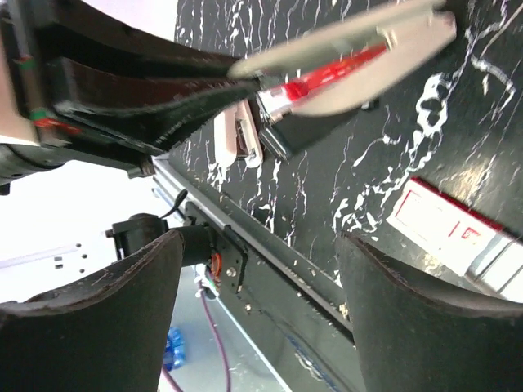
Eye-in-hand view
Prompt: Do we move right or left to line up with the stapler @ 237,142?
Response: Left for the stapler @ 237,142.

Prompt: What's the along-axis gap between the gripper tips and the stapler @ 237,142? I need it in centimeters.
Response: About 22.6 cm, forward only.

